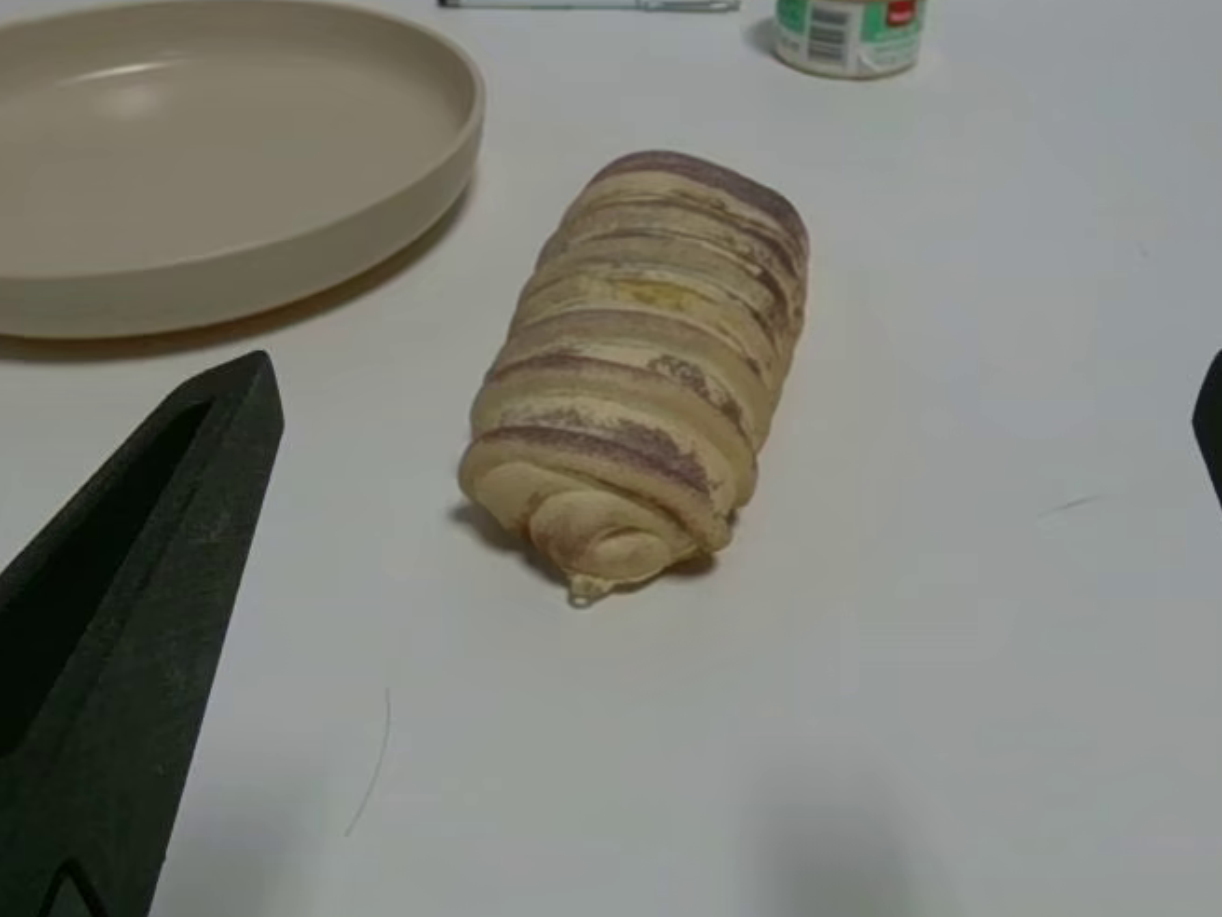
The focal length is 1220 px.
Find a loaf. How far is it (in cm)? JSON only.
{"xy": [624, 409], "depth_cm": 24.9}
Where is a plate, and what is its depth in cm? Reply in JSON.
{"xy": [127, 170], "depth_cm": 40.8}
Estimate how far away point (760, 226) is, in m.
0.314
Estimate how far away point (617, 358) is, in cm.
25.7
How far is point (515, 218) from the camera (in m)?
0.395
